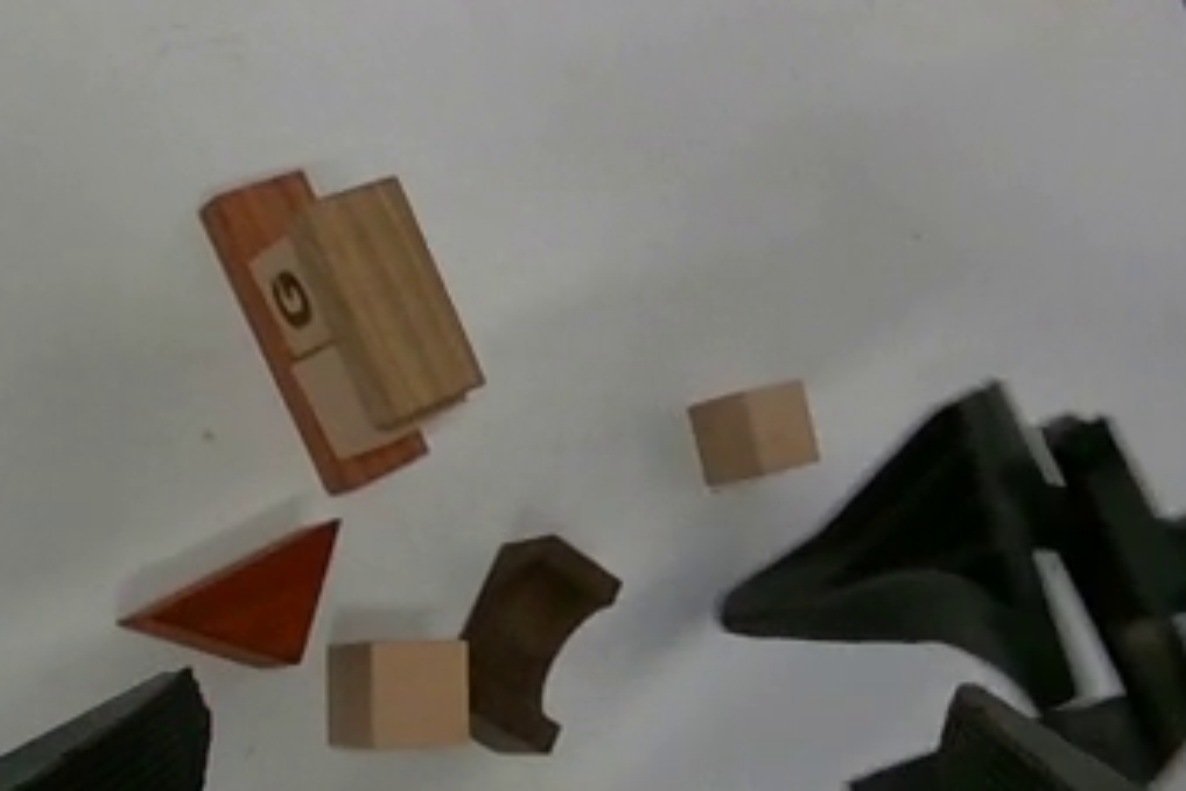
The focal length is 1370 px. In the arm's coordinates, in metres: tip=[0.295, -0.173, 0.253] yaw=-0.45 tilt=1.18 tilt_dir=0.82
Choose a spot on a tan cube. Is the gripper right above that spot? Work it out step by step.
Tan cube: at (393, 687)
Where the gripper would land: (35, 754)
Gap right in the image ≈ 0.084 m
Gap up in the image ≈ 0.021 m
Image right, in the arm's axes = (cos(yaw), sin(yaw)) = (cos(-0.45), sin(-0.45)) = (0.900, -0.435)
Image up, in the arm's axes = (-sin(yaw), cos(yaw)) = (0.435, 0.900)
Move = gap right × image right + gap up × image up = 0.084 × (0.900, -0.435) + 0.021 × (0.435, 0.900) = (0.085, -0.018) m
Target = tip + move = (0.295, -0.173) + (0.085, -0.018) = (0.380, -0.191) m
Distance to move = √(0.085² + (-0.018)²) = 0.087 m
Lined up (within 0.02 m)? 0.087 ≥ 0.02, so no
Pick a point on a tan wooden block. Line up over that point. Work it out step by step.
Tan wooden block: at (362, 250)
Where the gripper would land: (35, 754)
Gap right in the image ≈ 0.053 m
Gap up in the image ≈ 0.128 m
Image right, in the arm's axes = (cos(yaw), sin(yaw)) = (cos(-0.45), sin(-0.45)) = (0.900, -0.435)
Image up, in the arm's axes = (-sin(yaw), cos(yaw)) = (0.435, 0.900)
Move = gap right × image right + gap up × image up = 0.053 × (0.900, -0.435) + 0.128 × (0.435, 0.900) = (0.103, 0.092) m
Target = tip + move = (0.295, -0.173) + (0.103, 0.092) = (0.398, -0.081) m
Distance to move = √(0.103² + 0.092²) = 0.138 m
Lined up before the move (within 0.02 m)? 0.138 ≥ 0.02, so no
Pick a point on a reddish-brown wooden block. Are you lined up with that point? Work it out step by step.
Reddish-brown wooden block: at (246, 614)
Where the gripper would land: (35, 754)
Gap right in the image ≈ 0.041 m
Gap up in the image ≈ 0.037 m
Image right, in the arm's axes = (cos(yaw), sin(yaw)) = (cos(-0.45), sin(-0.45)) = (0.900, -0.435)
Image up, in the arm's axes = (-sin(yaw), cos(yaw)) = (0.435, 0.900)
Move = gap right × image right + gap up × image up = 0.041 × (0.900, -0.435) + 0.037 × (0.435, 0.900) = (0.053, 0.015) m
Target = tip + move = (0.295, -0.173) + (0.053, 0.015) = (0.348, -0.158) m
Distance to move = √(0.053² + 0.015²) = 0.055 m
Lined up (within 0.02 m)? 0.055 ≥ 0.02, so no
